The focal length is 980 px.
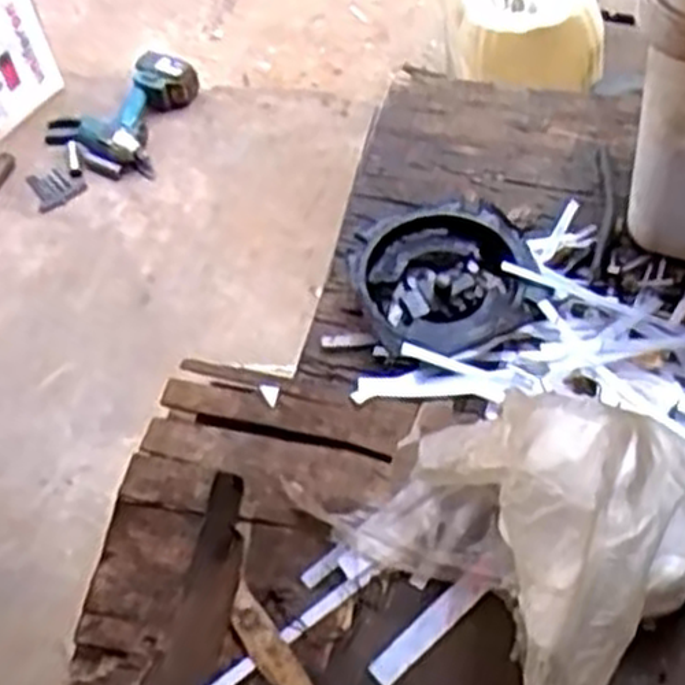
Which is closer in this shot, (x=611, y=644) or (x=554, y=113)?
(x=611, y=644)

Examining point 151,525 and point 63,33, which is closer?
point 151,525

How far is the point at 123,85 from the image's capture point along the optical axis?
1.96 meters

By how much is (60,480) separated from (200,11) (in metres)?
1.35

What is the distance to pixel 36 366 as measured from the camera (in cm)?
159.1

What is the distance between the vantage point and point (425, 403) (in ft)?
1.74

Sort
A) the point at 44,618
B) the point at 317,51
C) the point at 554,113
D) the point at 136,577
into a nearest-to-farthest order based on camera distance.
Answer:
the point at 136,577
the point at 554,113
the point at 44,618
the point at 317,51

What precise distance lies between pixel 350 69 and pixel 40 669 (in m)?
1.41

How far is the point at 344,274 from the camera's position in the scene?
607 millimetres

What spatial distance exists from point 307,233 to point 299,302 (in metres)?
0.15

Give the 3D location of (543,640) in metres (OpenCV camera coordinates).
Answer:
(0.084, 0.123, 0.407)

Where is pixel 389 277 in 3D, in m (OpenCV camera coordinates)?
(0.030, -0.040, 0.601)

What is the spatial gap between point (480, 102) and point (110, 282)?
1119 millimetres

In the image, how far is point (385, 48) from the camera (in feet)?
7.27

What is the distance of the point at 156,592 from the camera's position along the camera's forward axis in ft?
1.63

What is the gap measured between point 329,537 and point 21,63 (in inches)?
63.54

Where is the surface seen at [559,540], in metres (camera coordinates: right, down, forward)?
(0.092, 0.083, 0.412)

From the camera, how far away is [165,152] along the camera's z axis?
6.146 ft

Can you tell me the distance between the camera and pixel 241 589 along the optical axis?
48.9 cm

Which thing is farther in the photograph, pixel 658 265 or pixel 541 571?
pixel 658 265

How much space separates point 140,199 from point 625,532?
1486mm

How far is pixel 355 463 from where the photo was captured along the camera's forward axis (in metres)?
0.53

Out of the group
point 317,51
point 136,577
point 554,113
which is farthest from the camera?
point 317,51
